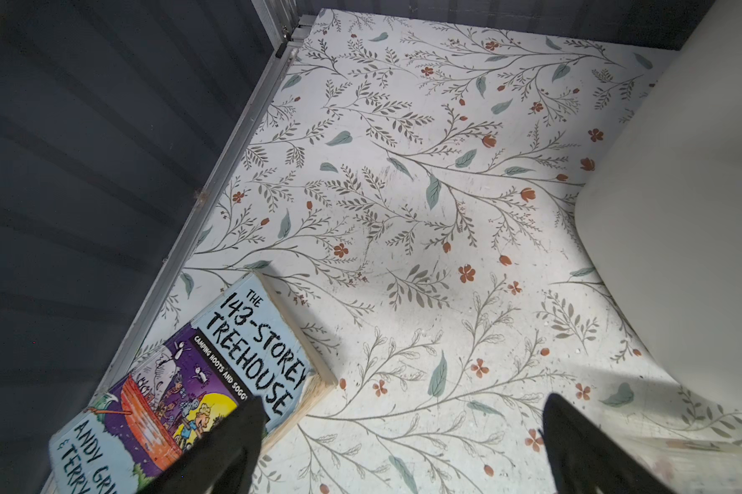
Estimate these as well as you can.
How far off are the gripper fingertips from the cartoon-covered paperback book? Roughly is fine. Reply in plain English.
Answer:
Distance from the fingertips to the cartoon-covered paperback book: 197 millimetres.
